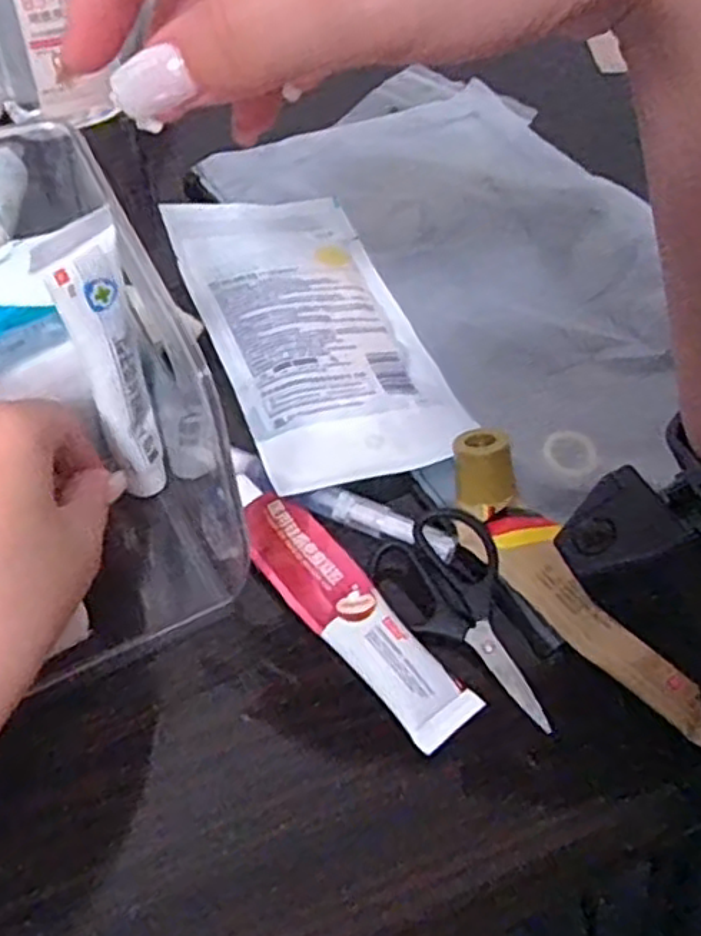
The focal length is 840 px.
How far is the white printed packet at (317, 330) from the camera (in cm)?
38.0
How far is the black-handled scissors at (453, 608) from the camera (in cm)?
30.0
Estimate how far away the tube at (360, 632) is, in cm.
30.4
